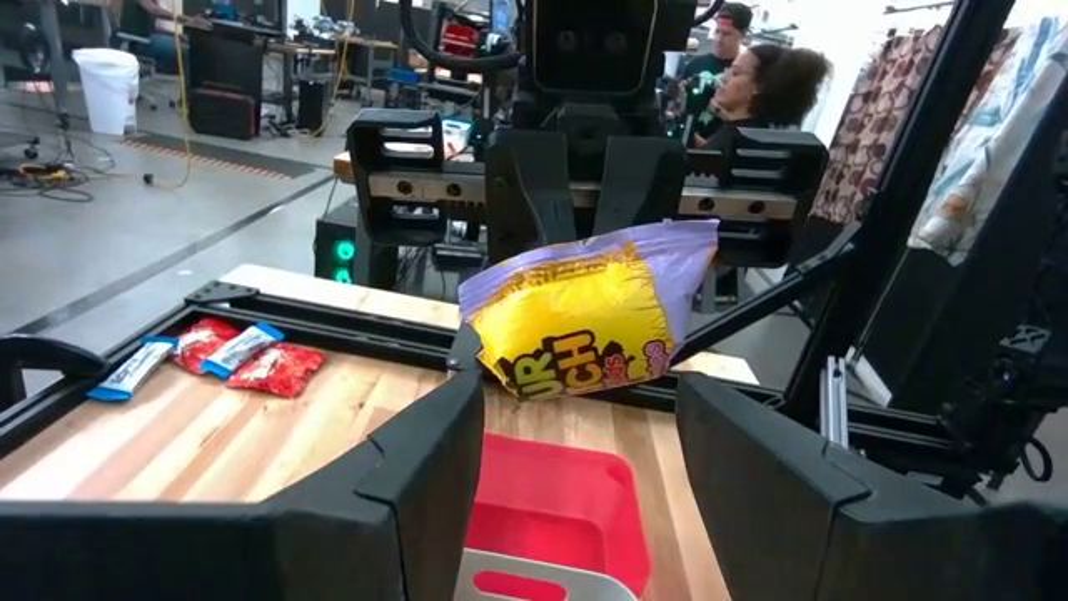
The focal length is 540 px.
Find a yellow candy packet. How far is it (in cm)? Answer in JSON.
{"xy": [576, 309], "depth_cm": 13.1}
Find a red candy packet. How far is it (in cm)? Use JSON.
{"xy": [209, 333], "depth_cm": 59.9}
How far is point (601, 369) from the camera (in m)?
0.136
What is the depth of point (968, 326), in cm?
192.8
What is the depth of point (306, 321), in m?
0.670
